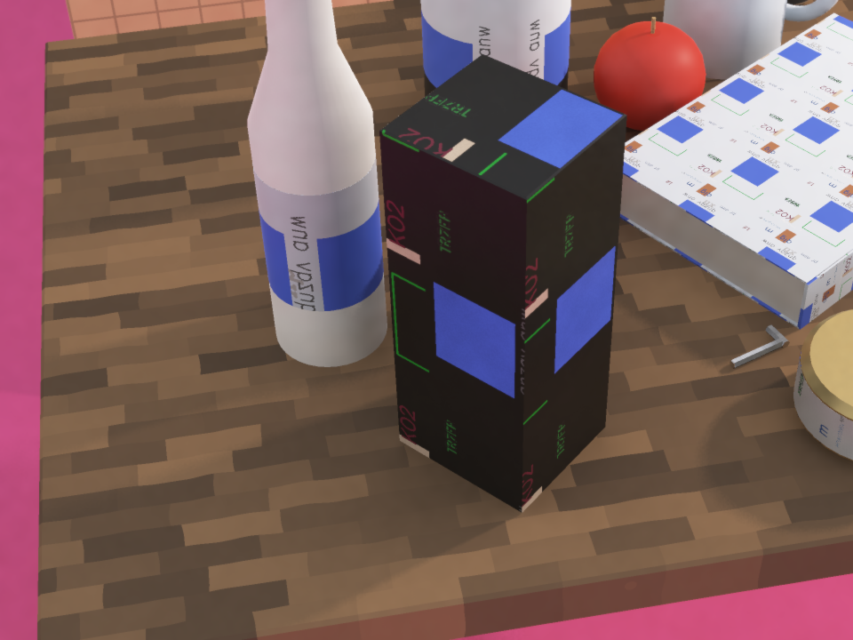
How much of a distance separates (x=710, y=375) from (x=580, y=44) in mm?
312

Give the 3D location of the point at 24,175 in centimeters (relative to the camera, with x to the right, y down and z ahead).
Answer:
(-52.0, -18.7, 199.4)

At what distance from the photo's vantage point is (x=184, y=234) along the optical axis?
89.1 cm

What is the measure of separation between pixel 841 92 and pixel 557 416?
0.33 m

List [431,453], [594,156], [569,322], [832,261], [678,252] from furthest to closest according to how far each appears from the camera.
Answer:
[678,252]
[832,261]
[431,453]
[569,322]
[594,156]

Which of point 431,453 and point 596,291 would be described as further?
point 431,453

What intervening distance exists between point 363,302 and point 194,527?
0.14 m

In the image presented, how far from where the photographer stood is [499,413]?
69.7cm

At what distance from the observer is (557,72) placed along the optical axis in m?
0.91

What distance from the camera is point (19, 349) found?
5.768ft

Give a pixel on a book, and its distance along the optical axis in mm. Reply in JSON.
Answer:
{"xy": [759, 176], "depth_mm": 860}

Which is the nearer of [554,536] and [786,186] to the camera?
[554,536]

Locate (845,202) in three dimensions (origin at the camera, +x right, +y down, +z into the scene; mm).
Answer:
(228, -64, 841)

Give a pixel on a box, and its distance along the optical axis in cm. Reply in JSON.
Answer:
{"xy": [502, 274], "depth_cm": 63.8}

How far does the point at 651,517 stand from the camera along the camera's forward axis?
72.9cm

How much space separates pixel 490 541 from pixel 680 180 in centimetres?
25.4

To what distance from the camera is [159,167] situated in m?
0.94

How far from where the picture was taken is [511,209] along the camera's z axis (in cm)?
61.1

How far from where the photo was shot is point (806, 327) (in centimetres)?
81.9
